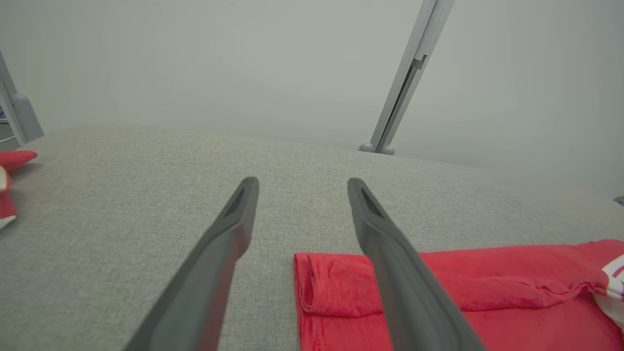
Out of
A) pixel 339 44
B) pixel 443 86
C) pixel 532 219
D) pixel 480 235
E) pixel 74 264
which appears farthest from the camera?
pixel 443 86

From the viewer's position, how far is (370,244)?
0.260 feet

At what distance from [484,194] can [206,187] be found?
383mm

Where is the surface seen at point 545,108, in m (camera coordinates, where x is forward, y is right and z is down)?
(0.672, 0.688, -0.177)

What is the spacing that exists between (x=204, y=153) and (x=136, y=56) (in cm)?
45.4

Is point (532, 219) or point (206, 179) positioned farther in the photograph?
point (532, 219)

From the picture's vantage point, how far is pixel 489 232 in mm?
273

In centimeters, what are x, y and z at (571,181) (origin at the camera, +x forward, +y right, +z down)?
(82.4, 94.9, 4.8)

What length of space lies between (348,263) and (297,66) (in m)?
0.531

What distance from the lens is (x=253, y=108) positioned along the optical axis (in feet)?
2.129

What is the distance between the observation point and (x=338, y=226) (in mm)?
239

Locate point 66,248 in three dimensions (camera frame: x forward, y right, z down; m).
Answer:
(0.174, -0.188, 0.062)

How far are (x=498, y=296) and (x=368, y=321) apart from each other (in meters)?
0.111

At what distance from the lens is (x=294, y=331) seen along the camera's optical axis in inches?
6.19

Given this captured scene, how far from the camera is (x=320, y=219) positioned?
24.4 centimetres

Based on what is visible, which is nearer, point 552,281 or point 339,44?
point 552,281

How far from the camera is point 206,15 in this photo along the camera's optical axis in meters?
0.525

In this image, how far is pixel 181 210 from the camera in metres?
0.223

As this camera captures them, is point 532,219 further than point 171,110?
No

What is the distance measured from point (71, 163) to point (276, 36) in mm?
463

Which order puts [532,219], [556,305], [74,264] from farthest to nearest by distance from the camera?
[532,219]
[556,305]
[74,264]

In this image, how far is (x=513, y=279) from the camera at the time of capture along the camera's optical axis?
0.650ft

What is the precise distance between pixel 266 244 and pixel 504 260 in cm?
22.3
